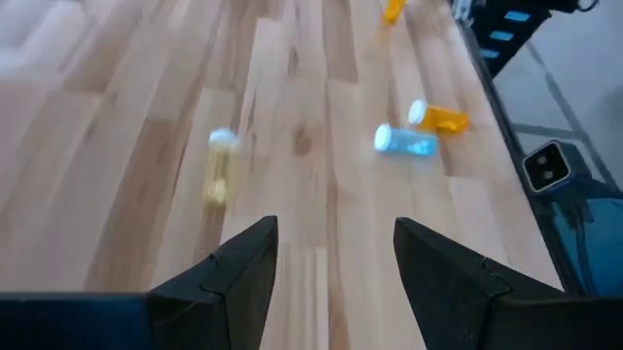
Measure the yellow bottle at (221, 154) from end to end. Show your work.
Physical size ≈ 6.6 cm
Edges: (216, 204), (225, 128)
Size in the image = √((225 − 216)² + (204 − 128)²) = 77 px
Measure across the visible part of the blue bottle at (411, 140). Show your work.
Physical size ≈ 6.6 cm
Edges: (375, 137), (437, 143)
Size in the image = √((437 − 375)² + (143 − 137)²) = 62 px
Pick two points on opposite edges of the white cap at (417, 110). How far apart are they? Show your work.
Physical size ≈ 2.8 cm
Edges: (414, 123), (420, 99)
Size in the image = √((420 − 414)² + (123 − 99)²) = 25 px
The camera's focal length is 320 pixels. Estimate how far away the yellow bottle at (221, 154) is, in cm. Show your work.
Distance from the camera = focal length × physical size ÷ size in the image = 320 × 6.6 ÷ 77 = 27.4 cm
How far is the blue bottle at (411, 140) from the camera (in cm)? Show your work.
Distance from the camera = focal length × physical size ÷ size in the image = 320 × 6.6 ÷ 62 = 34.1 cm
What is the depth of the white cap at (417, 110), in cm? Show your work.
Distance from the camera = focal length × physical size ÷ size in the image = 320 × 2.8 ÷ 25 = 35.8 cm
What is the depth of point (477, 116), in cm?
39.4
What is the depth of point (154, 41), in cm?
35.2
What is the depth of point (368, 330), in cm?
24.0
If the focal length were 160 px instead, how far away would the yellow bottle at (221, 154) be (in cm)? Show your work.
Distance from the camera = focal length × physical size ÷ size in the image = 160 × 6.6 ÷ 77 = 13.7 cm
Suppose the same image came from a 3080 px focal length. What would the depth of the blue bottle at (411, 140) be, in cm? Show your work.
Distance from the camera = focal length × physical size ÷ size in the image = 3080 × 6.6 ÷ 62 = 327.9 cm
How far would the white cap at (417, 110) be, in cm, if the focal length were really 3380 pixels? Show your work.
Distance from the camera = focal length × physical size ÷ size in the image = 3380 × 2.8 ÷ 25 = 378.6 cm
